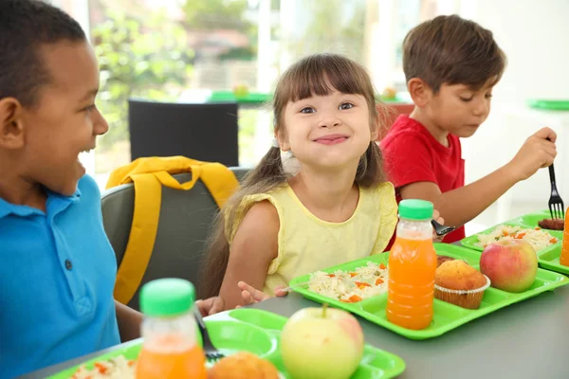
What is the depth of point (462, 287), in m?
1.027
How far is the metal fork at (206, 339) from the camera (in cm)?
83.8
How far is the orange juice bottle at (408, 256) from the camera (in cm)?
91.0
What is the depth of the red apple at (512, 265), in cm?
108.9
